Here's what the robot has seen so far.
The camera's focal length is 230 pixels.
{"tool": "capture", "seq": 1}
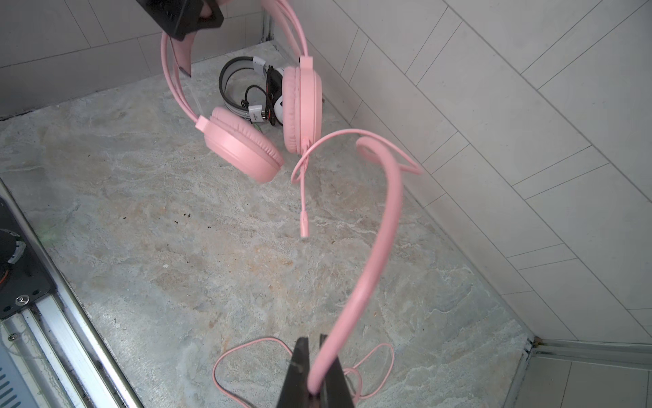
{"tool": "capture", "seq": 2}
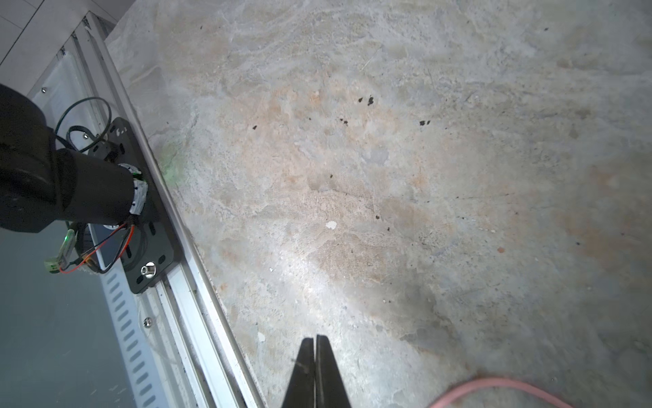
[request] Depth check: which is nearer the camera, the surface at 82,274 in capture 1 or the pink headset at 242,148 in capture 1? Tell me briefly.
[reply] The nearer one is the pink headset at 242,148 in capture 1.
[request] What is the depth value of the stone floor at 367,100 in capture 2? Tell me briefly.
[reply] I'd say 19 cm.
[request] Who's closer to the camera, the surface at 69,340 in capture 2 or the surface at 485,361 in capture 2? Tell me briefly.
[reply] The surface at 485,361 in capture 2, it seems.
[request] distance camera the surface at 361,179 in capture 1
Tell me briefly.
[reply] Roughly 64 cm.
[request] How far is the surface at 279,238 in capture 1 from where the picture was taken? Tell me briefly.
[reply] About 52 cm.
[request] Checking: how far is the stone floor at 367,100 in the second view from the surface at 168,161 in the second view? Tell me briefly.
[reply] 23 cm or so.
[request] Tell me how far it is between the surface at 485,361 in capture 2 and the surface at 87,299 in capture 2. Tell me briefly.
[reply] Best guess: 40 cm.
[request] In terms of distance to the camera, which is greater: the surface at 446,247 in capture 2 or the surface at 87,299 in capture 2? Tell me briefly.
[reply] Farther: the surface at 87,299 in capture 2
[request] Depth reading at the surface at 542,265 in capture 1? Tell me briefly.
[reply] Estimated at 53 cm.
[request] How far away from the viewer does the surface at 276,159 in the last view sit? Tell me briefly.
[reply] About 22 cm from the camera.
